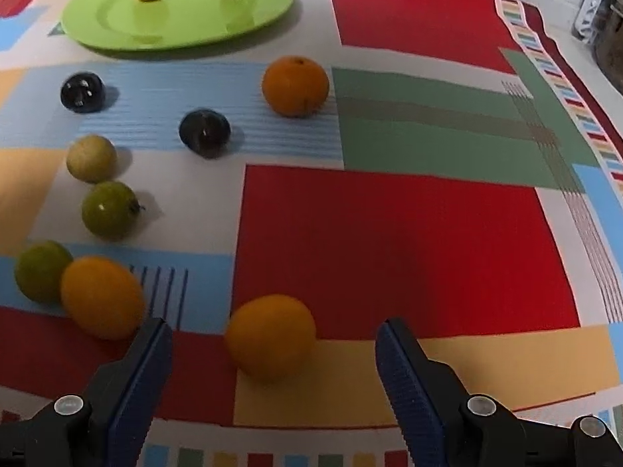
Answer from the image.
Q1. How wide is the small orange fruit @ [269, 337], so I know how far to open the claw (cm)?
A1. about 3.4 cm

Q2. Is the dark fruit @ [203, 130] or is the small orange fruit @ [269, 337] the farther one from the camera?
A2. the dark fruit

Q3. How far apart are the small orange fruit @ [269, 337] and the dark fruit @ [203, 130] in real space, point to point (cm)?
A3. about 11.9 cm

